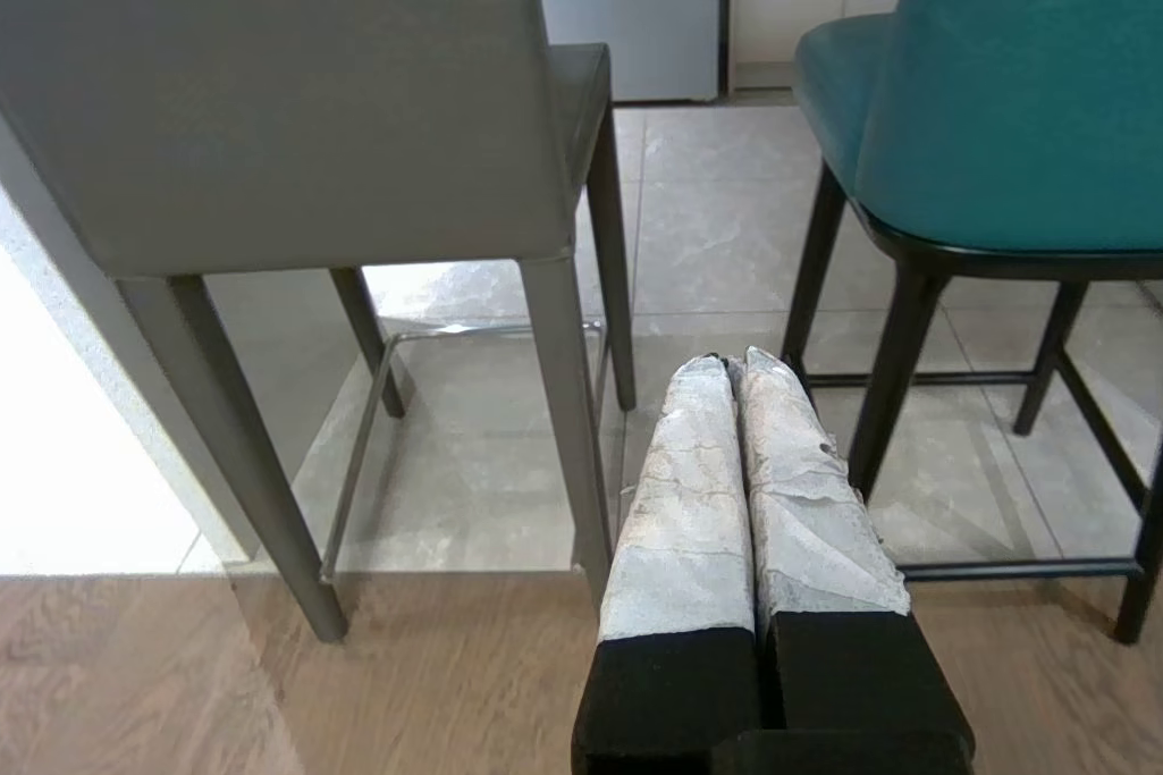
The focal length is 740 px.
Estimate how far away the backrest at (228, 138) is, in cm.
49.7
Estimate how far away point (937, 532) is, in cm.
103.3
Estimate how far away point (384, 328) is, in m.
1.432
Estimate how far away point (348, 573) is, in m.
1.001
